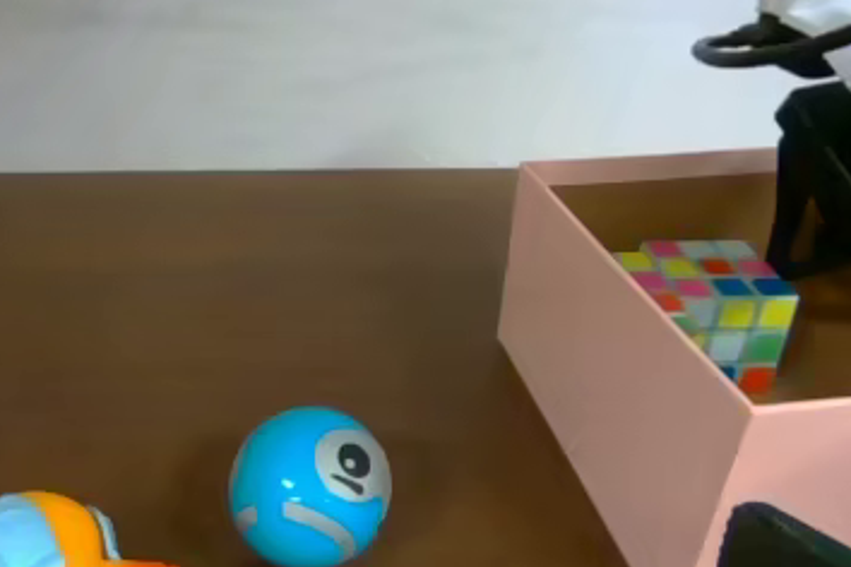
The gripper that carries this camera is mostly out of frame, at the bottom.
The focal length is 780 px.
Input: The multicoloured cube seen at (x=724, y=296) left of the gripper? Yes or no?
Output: No
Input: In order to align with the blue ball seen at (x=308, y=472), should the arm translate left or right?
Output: Left
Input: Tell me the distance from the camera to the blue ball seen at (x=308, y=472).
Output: 260 mm
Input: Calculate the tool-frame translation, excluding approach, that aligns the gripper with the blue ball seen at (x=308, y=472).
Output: Left: 15 mm, then down: 102 mm
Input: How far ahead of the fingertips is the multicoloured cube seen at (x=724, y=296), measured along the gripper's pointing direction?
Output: 219 mm
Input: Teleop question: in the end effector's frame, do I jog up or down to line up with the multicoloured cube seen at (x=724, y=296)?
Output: Down
